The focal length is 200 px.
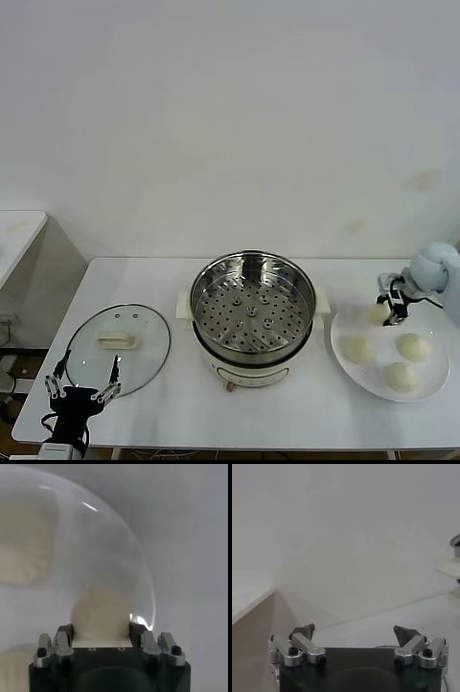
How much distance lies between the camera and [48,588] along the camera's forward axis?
0.23 m

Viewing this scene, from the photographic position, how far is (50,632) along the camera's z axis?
0.24 meters

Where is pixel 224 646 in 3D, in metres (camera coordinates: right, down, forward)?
(0.176, 0.111, 0.343)

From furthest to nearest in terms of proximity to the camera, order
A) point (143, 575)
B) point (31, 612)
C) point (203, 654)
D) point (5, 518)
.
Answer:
point (203, 654) > point (143, 575) > point (31, 612) > point (5, 518)

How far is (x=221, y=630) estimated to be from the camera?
1.105 ft

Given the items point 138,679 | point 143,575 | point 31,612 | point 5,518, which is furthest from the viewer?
point 143,575

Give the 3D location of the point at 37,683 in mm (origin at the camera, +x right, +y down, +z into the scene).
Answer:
(-49, 68, 125)

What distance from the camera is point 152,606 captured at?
0.27m

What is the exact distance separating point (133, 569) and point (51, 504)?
12.1cm

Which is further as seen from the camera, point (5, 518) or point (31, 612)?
point (31, 612)

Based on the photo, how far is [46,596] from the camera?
0.23 m

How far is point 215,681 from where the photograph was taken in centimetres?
34.3

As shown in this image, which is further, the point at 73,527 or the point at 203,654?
the point at 203,654

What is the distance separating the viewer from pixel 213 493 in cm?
30.8

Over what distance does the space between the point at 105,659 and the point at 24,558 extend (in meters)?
0.14

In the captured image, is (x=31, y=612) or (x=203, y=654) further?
(x=203, y=654)

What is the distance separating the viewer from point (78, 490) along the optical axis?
0.723 feet

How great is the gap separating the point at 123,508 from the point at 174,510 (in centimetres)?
7.4

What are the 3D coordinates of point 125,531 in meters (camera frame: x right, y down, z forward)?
(0.012, -0.054, 0.243)

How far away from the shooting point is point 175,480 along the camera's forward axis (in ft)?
0.93

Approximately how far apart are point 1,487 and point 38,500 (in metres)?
0.04

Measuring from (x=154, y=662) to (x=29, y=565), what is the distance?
0.528 ft

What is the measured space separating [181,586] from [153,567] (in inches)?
2.08
